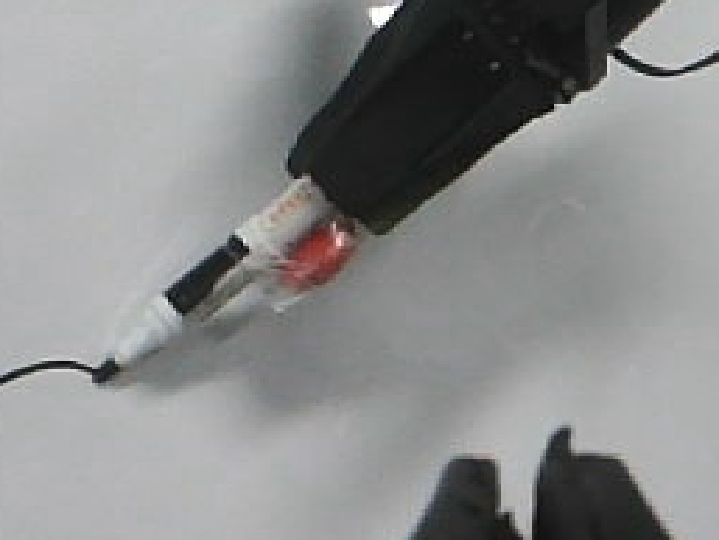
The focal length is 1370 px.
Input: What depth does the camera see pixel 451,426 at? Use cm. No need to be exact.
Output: 49
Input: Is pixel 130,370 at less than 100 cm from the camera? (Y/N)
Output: Y
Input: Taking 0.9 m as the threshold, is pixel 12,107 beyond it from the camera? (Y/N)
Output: N
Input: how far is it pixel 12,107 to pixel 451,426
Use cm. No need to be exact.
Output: 18
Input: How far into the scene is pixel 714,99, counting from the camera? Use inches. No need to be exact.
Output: 23
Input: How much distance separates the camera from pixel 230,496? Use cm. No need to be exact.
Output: 45
